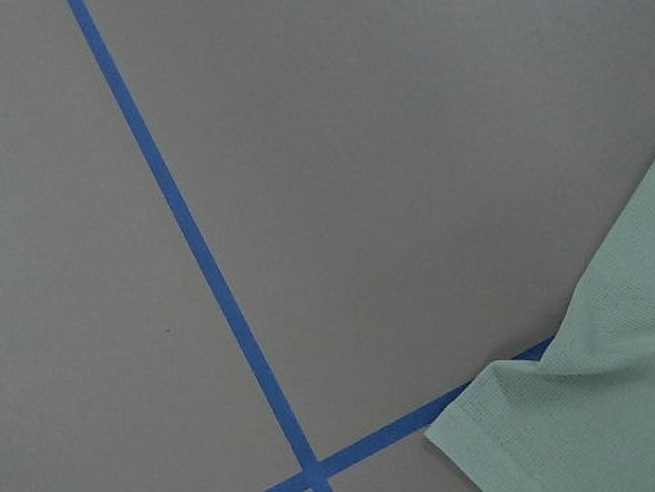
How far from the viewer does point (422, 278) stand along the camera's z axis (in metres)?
0.393

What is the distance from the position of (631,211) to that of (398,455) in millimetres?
190

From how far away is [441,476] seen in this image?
366mm

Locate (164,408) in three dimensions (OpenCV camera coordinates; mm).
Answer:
(-95, 95, 384)

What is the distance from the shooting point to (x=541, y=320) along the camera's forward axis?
38.3 centimetres

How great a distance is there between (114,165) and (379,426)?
0.751 feet

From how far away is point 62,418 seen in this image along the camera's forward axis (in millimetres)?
386

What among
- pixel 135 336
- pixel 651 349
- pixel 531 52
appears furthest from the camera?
pixel 531 52

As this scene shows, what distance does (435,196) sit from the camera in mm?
404

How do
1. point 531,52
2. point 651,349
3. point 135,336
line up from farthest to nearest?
1. point 531,52
2. point 135,336
3. point 651,349

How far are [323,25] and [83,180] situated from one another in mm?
183

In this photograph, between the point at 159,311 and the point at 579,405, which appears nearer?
the point at 579,405

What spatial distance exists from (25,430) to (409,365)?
23.0 centimetres

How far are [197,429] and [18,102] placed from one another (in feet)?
0.811

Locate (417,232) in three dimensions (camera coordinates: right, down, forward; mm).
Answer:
(52, -8, 399)

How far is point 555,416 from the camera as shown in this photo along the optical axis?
1.207ft

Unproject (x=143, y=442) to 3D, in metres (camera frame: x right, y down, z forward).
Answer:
(-0.106, 0.113, 0.380)

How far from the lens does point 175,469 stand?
37.6 centimetres

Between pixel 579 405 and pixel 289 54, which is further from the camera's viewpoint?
pixel 289 54

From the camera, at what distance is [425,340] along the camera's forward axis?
0.384 metres

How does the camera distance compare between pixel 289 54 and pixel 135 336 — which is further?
pixel 289 54

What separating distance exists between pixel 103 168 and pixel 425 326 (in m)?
0.224

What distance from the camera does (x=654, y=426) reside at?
36.4 centimetres
